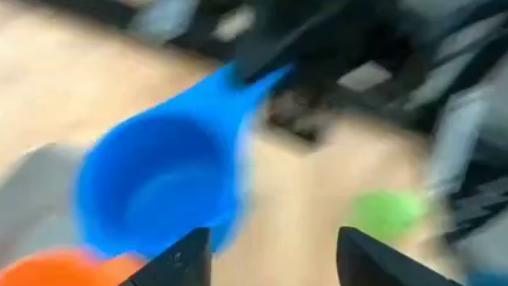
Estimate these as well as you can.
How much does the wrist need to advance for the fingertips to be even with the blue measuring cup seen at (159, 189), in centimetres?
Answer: ~10.1 cm
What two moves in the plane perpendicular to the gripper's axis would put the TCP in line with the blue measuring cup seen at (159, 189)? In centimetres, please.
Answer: Left: 5.2 cm; down: 2.1 cm
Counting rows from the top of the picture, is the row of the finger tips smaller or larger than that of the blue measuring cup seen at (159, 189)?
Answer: Larger
